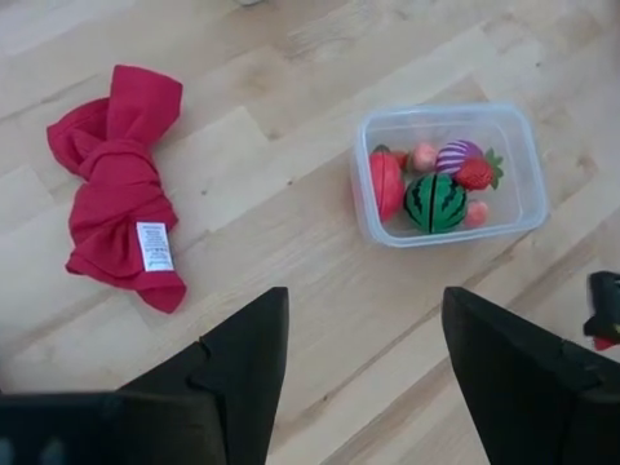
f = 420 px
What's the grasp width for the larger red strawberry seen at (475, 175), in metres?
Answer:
0.032 m
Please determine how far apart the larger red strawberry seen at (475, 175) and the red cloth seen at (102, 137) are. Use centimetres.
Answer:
33.8 cm
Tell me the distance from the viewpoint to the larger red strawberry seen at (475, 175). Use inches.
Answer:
15.6 in
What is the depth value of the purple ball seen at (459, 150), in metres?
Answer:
0.425 m
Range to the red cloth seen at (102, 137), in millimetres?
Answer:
359 mm
